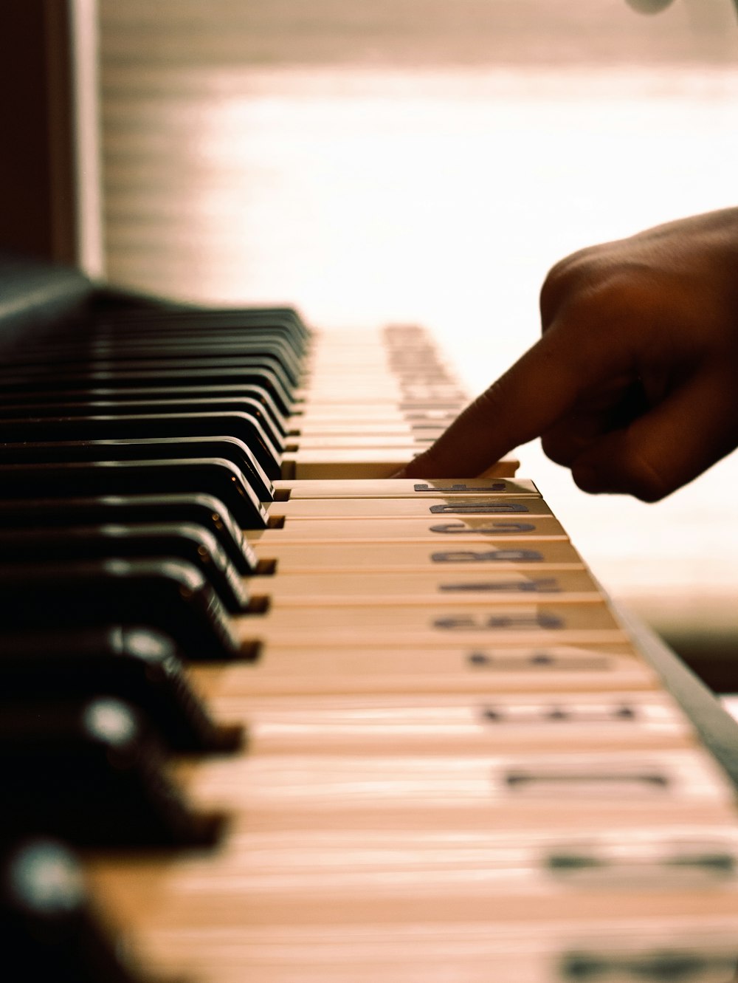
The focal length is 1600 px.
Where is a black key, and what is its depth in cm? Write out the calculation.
Pixel: (157, 350)
Edges: (9, 353), (293, 353)
Size in pixels = 293 - 9 = 284 px
Real size ≈ 9.0 cm
Distance = focal length * real size / size in pixels = 1600 * 9.0 / 284 = 50.7 cm
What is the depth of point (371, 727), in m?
0.286
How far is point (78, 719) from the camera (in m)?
0.262
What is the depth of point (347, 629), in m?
0.316
